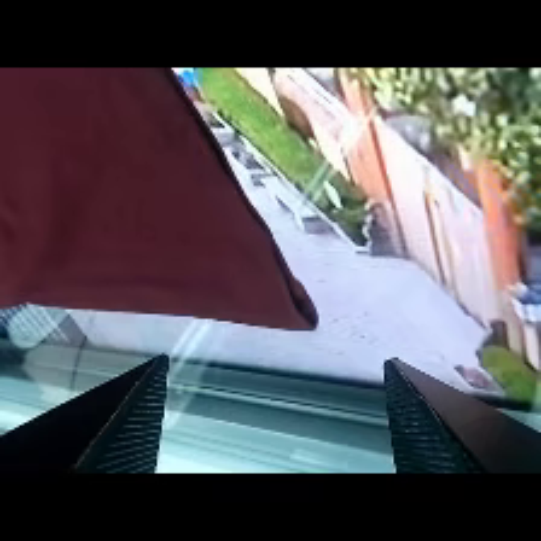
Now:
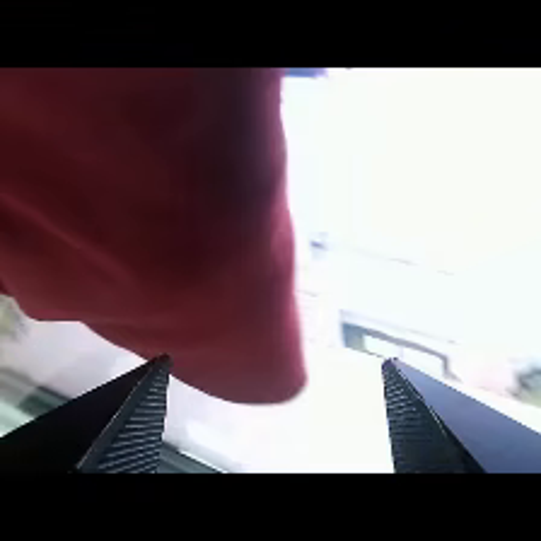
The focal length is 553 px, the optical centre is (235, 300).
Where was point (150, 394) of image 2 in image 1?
on the gripper
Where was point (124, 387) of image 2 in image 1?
on the gripper
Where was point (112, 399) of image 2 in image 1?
on the gripper
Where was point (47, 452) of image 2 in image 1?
on the gripper
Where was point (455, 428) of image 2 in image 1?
on the gripper
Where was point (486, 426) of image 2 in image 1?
on the gripper
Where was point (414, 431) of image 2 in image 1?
on the gripper
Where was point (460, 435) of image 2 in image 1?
on the gripper
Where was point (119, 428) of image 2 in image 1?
on the gripper
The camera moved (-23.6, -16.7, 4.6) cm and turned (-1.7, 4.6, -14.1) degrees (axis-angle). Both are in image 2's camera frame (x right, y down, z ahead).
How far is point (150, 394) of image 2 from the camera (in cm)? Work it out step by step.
Same point in image 1: it moves with the camera, so can't triangulate
Depth ≈ 15.5 cm
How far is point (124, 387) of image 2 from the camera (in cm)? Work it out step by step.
Same point in image 1: it moves with the camera, so can't triangulate
Depth ≈ 14.7 cm
